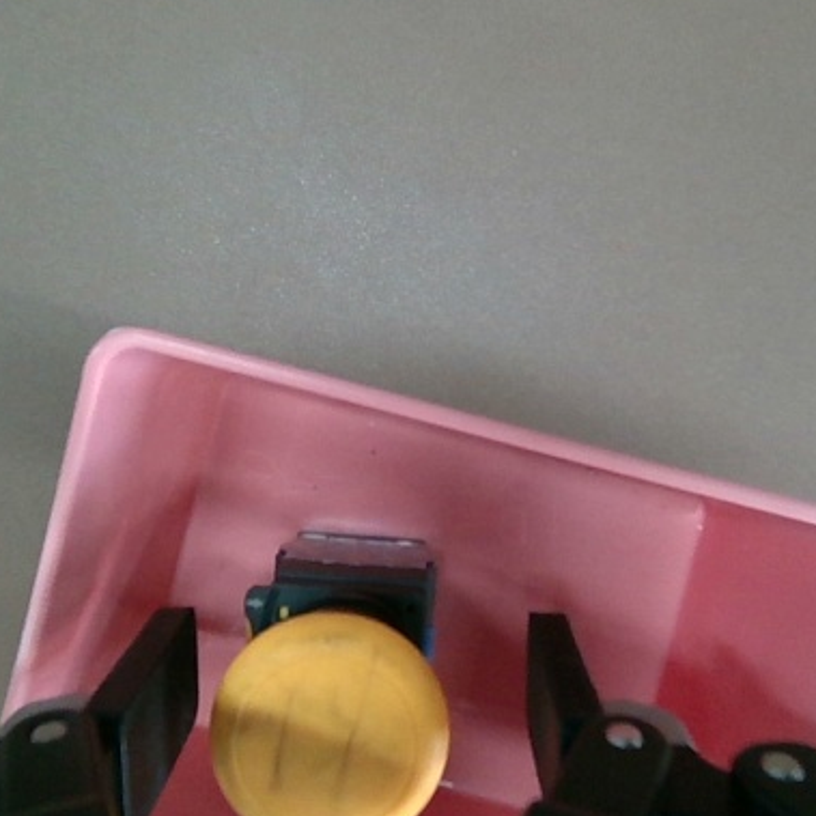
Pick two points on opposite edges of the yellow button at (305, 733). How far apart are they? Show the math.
True size: about 3.8 cm
Endpoints: (212, 733), (448, 733)
Size in the image = 448 - 212 = 236 px
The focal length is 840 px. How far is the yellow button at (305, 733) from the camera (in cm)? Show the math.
Distance = focal length * true size / size in the image = 840 * 3.8 / 236 = 13.5 cm
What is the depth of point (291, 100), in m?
0.209
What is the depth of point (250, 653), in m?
0.132
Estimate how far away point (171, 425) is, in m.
0.180
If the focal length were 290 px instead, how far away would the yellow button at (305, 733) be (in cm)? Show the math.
Distance = focal length * true size / size in the image = 290 * 3.8 / 236 = 4.7 cm
